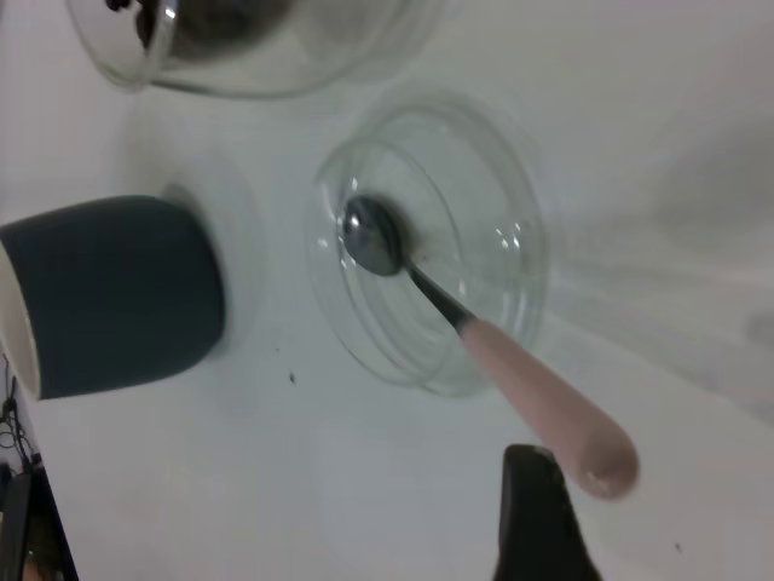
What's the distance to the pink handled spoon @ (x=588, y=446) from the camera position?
13.6 centimetres
